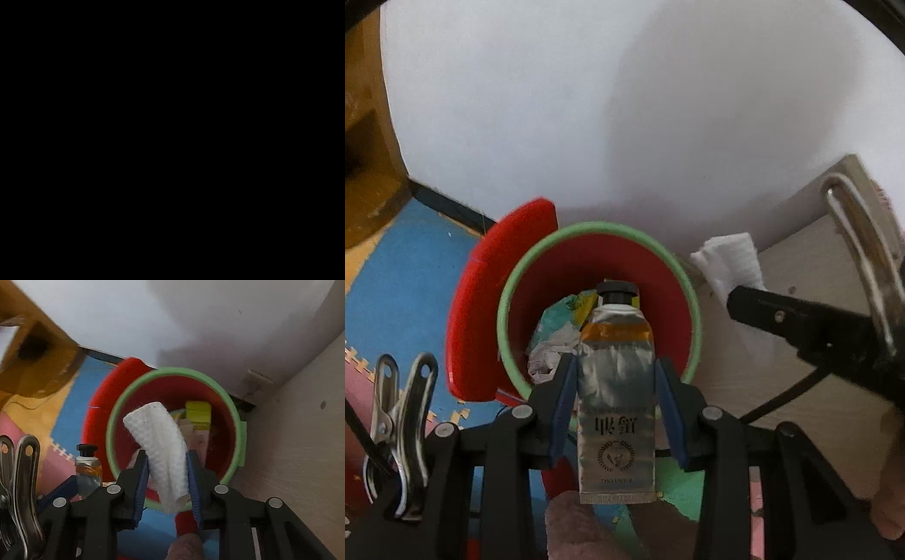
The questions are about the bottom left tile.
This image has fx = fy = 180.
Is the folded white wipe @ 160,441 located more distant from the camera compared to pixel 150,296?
No
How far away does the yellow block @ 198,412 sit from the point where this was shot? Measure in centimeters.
38.3
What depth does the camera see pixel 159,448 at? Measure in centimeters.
12.0
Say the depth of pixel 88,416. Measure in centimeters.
33.3
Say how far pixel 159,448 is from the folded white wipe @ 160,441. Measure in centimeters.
0.5
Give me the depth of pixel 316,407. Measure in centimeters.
20.9
